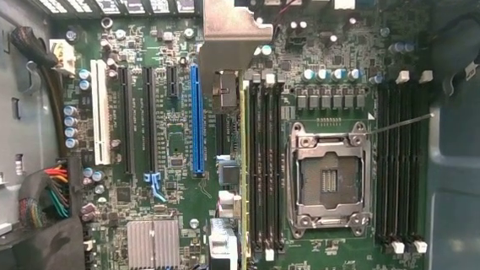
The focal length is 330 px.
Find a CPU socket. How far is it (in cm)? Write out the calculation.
Position in the image: (329, 164)
Endpoints: (328, 134), (329, 227)
Size in pixels = sqrt((329 - 328)^2 + (227 - 134)^2) = 93 px
Physical size ≈ 8.3 cm
Distance = focal length * physical size / size in pixels = 330 * 8.3 / 93 = 29.5 cm
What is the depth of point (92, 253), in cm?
29.4
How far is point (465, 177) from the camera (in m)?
0.259
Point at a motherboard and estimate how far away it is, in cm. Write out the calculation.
Position in the image: (334, 197)
Endpoints: (70, 149), (425, 157)
Size in pixels = sqrt((425 - 70)^2 + (157 - 149)^2) = 355 px
Physical size ≈ 31.6 cm
Distance = focal length * physical size / size in pixels = 330 * 31.6 / 355 = 29.4 cm
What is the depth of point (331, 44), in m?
0.285
